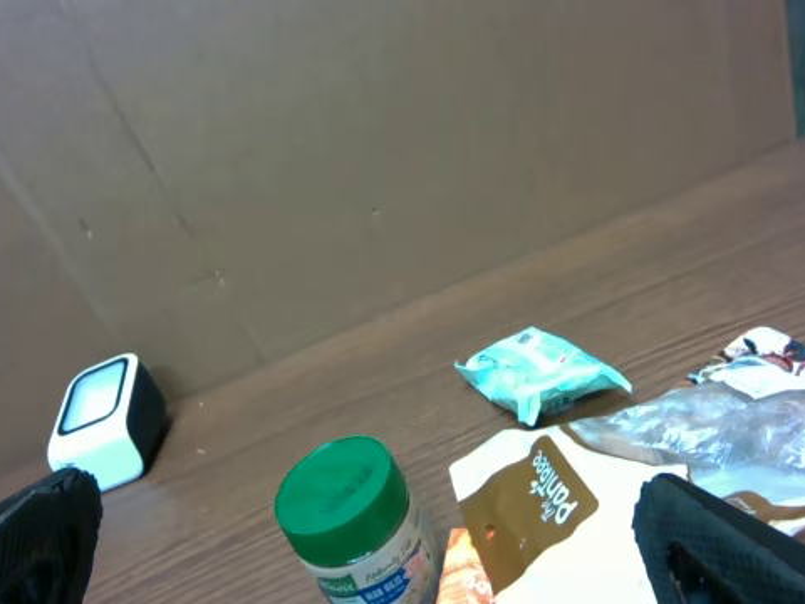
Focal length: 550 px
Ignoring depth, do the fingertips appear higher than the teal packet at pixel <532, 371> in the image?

No

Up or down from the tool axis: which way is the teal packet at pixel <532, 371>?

Down

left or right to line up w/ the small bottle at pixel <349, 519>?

Left

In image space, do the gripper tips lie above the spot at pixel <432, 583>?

Yes

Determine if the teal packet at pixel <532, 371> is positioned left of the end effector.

No

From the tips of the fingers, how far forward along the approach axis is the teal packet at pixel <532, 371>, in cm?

26.2 cm

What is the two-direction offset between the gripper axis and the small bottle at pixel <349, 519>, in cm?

Left: 1.5 cm, then down: 12.6 cm

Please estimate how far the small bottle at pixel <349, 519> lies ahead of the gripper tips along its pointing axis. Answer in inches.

4.5 in

